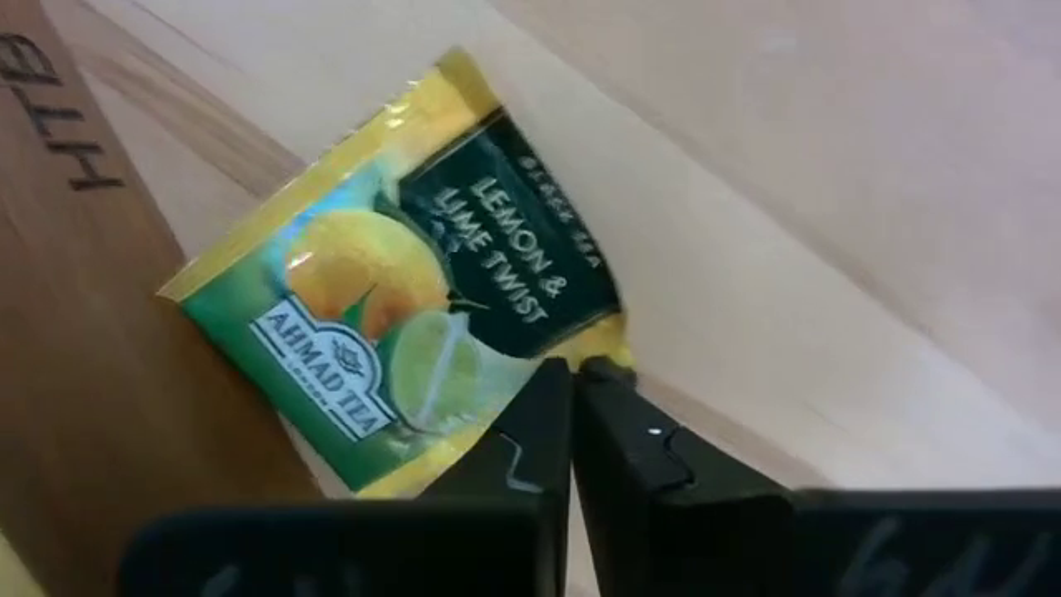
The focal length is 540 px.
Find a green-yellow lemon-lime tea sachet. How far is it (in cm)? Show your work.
Position in the image: (410, 276)
Endpoints: (285, 416), (561, 190)
Apparent size = sqrt((561 - 285)**2 + (416 - 190)**2) = 357 px
True size ~ 7.4 cm
Depth = focal length * true size / apparent size = 540 * 7.4 / 357 = 11.2 cm
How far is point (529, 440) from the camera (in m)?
0.07
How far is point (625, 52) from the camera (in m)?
0.10
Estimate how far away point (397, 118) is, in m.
0.10
